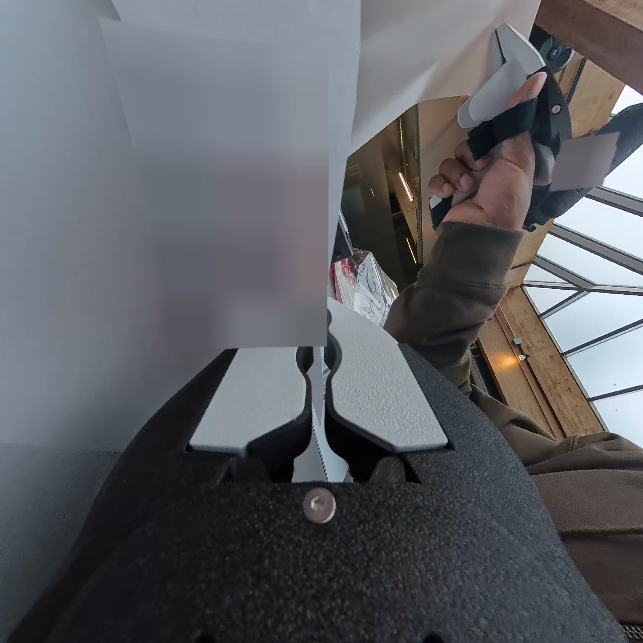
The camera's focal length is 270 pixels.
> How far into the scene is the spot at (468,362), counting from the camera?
36.3 cm
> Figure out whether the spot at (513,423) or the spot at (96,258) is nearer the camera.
the spot at (96,258)
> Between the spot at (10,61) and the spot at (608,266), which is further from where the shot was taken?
the spot at (608,266)
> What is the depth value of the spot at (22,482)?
7.4 cm
